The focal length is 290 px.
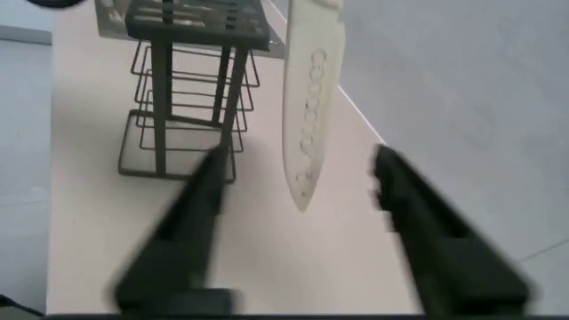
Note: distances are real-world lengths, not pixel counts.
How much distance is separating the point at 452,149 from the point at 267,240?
0.421 metres

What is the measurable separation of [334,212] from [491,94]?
0.349 metres

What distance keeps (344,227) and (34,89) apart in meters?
1.538

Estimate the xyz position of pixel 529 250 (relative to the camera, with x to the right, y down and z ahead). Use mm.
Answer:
(393, 145, 461)

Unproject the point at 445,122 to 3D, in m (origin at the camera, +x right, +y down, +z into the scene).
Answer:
(0.317, -0.073, 0.565)

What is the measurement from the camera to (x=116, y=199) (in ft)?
1.029

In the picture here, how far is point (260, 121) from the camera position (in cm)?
47.2

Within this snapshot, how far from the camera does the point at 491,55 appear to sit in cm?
48.8

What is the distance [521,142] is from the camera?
0.461 m

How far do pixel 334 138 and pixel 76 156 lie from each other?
379mm

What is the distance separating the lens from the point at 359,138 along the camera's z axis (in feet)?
1.782

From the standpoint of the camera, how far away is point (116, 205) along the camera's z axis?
1.015ft

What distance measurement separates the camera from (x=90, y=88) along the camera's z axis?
400 mm

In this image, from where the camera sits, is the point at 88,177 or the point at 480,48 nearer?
the point at 88,177

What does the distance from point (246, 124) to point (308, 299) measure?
10.42 inches

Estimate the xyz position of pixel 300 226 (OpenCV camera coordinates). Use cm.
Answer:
(2.2, 8.5, 37.2)

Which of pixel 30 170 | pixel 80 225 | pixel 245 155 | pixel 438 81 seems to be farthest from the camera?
pixel 30 170

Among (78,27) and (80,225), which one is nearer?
(80,225)

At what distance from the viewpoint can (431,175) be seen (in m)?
0.590

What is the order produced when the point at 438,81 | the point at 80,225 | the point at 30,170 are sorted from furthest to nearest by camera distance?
the point at 30,170, the point at 438,81, the point at 80,225

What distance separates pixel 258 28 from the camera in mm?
257

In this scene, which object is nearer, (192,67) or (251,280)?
(251,280)

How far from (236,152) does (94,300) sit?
0.229m
